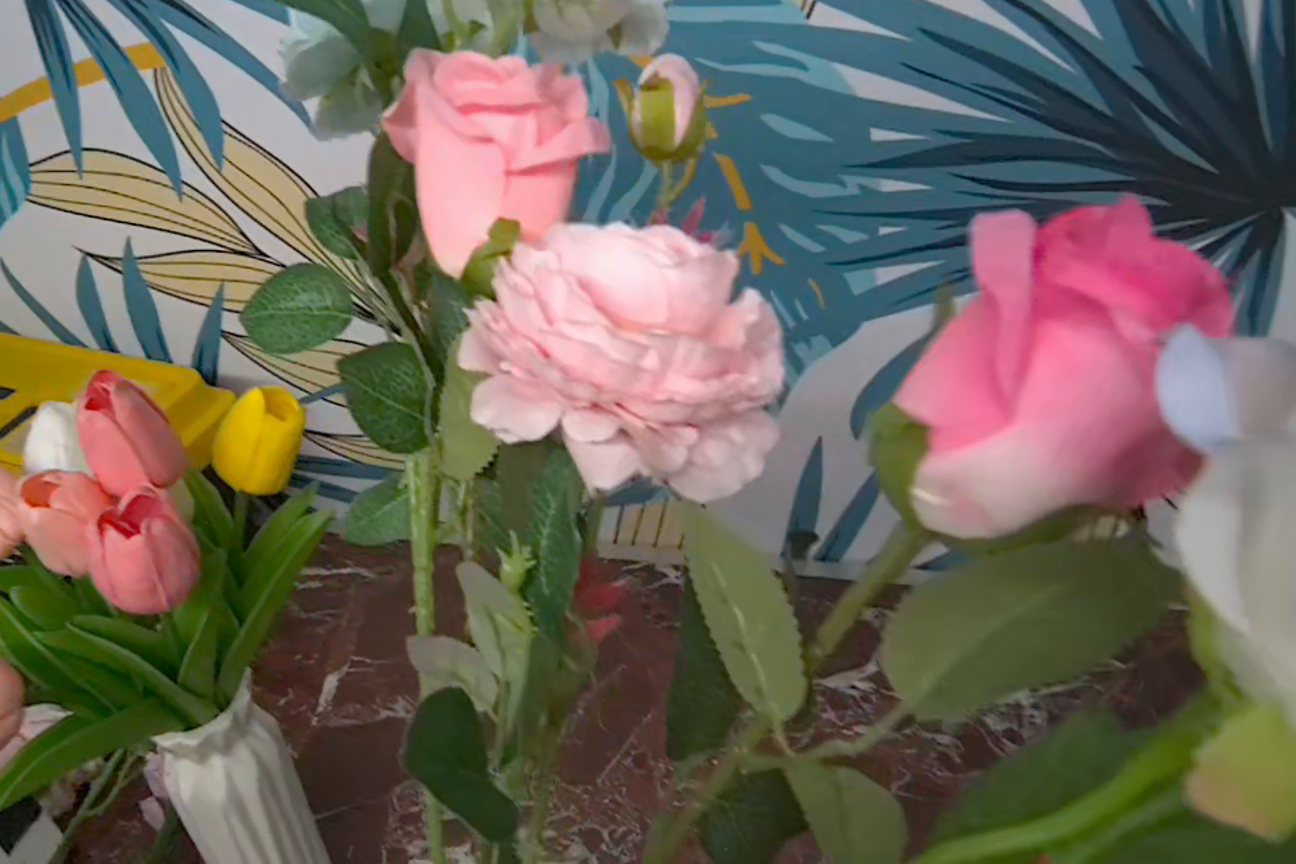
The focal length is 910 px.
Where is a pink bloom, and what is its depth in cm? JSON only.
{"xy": [613, 344], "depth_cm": 19.1}
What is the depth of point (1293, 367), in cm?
11.3
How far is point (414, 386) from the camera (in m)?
0.28
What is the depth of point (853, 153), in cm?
58.0
